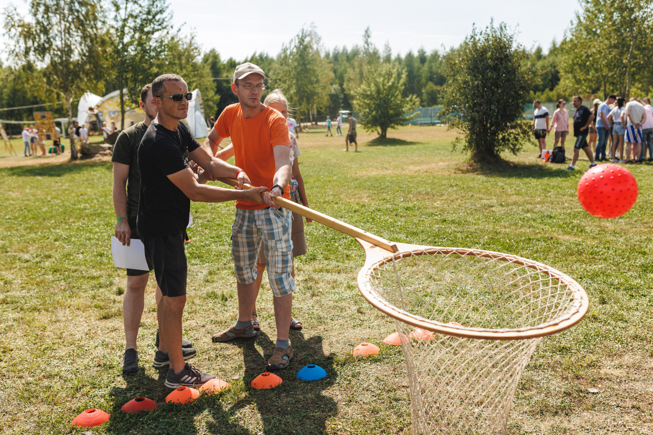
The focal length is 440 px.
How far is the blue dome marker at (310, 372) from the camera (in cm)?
339.8
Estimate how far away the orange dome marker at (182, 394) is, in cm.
313.5
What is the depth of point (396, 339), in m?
3.86
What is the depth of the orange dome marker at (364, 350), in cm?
370.9
